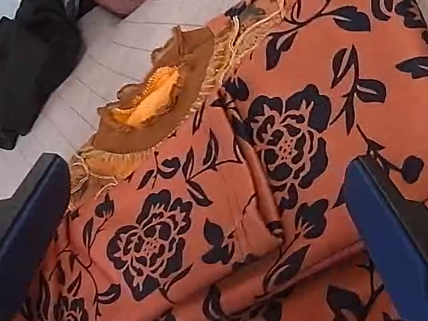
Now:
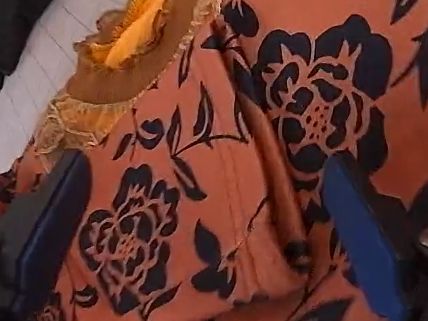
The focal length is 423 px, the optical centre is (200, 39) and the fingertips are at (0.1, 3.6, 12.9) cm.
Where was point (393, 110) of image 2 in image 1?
[331, 137]
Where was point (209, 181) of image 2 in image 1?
[214, 192]
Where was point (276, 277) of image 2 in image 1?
[262, 243]
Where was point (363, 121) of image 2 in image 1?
[313, 146]
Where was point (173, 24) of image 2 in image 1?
[185, 94]
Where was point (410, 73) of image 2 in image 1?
[340, 116]
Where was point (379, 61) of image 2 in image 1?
[323, 111]
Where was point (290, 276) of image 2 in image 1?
[270, 240]
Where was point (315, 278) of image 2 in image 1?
[286, 242]
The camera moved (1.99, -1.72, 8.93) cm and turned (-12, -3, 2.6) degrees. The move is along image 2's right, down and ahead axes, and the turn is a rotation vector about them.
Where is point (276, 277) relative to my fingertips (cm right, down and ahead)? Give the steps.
Same point in image 1: (262, 243)
Lens distortion: large, but it has little effect on this depth
Without the rotation = (262, 243) rotated by (12, 3, -2.6) degrees = (286, 141)
Parallax in y = 141 - 277 = -136 px
Pixels from centre = 141 - 39 = 102 px
Depth = (focal length · move down - pixels from centre · move ahead) / parallax = (423 · (-1.72) - 102 · 8.93) / (-136) = (-727.56 - 910.86) / (-136) = -1638.42 / (-136) = 12.0 cm
Right of the camera ≈ 2.5 cm
Down from the camera ≈ 7.7 cm
Offset = (right, down, depth) - fingertips = (2.5, 7.7, 12.0) - (0.1, 3.6, 12.9) = (2.4, 4.1, -0.9) cm
Would closing now pinch that exact spot? no
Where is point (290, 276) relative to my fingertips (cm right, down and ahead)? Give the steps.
Same point in image 1: (270, 240)
Lens distortion: large, but it has little effect on this depth
Without the rotation = (270, 240) rotated by (12, 3, -2.6) degrees = (294, 138)
Parallax in y = 138 - 276 = -138 px
Pixels from centre = 138 - 39 = 99 px
Depth = (focal length · move down - pixels from centre · move ahead) / parallax = (423 · (-1.72) - 99 · 8.93) / (-138) = (-727.56 - 884.07) / (-138) = -1611.63 / (-138) = 11.7 cm
Right of the camera ≈ 2.8 cm
Down from the camera ≈ 7.5 cm
Offset = (right, down, depth) - fingertips = (2.8, 7.5, 11.7) - (0.1, 3.6, 12.9) = (2.7, 3.9, -1.2) cm
Would closing now pinch that exact spot? no
